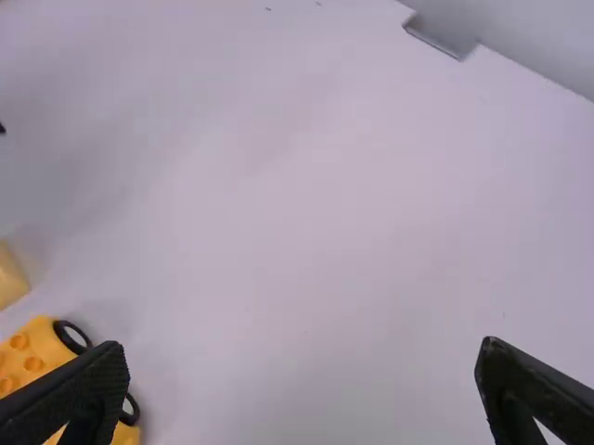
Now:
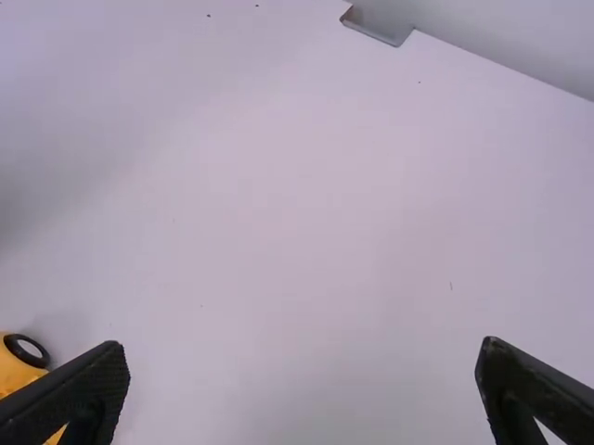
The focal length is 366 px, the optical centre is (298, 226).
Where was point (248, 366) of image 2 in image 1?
[289, 377]
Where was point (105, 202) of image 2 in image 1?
[154, 193]
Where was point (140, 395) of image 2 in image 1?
[179, 394]
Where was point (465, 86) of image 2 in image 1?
[529, 108]
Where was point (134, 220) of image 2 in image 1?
[182, 214]
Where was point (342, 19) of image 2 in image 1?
[404, 26]
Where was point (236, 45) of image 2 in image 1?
[294, 44]
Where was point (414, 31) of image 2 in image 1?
[479, 46]
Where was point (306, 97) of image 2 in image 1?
[364, 105]
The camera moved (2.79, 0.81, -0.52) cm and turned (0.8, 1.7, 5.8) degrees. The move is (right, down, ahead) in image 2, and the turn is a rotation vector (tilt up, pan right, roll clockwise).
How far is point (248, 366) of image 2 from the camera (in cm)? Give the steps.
Match in image 1: (289, 377)
Lens distortion: small
Corrected for the turn = (289, 377) rotated by (-0.8, -1.7, -5.8) degrees = (294, 384)
Shift in x = 294 - 248 = 46 px
Pixels from centre = 294 - 298 = -4 px
Depth = (focal length * move right - pixels from centre * move ahead) / shift = (366 * 2.79 - (-4) * (-0.52)) / 46 = (1021.14 - 2.08) / 46 = 1019.06 / 46 = 22.2 cm
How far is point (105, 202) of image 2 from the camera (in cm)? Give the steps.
Match in image 1: (154, 193)
Lens distortion: small
Corrected for the turn = (154, 193) rotated by (-0.8, -1.7, -5.8) degrees = (139, 213)
Shift in x = 139 - 105 = 34 px
Pixels from centre = 139 - 298 = -159 px
Depth = (focal length * move right - pixels from centre * move ahead) / shift = (366 * 2.79 - (-159) * (-0.52)) / 34 = (1021.14 - 82.68) / 34 = 938.46 / 34 = 27.6 cm
